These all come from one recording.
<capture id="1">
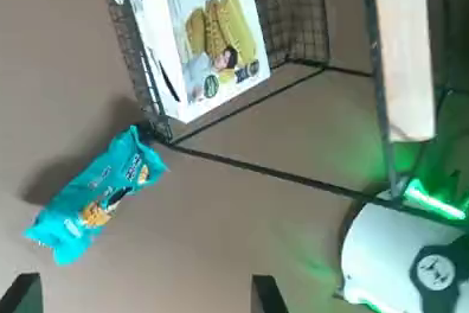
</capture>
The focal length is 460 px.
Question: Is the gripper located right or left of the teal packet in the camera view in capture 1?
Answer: right

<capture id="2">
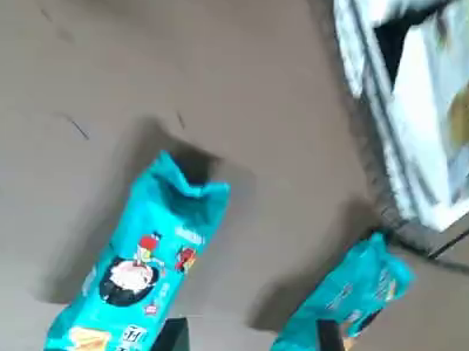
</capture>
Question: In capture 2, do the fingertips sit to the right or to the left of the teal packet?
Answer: right

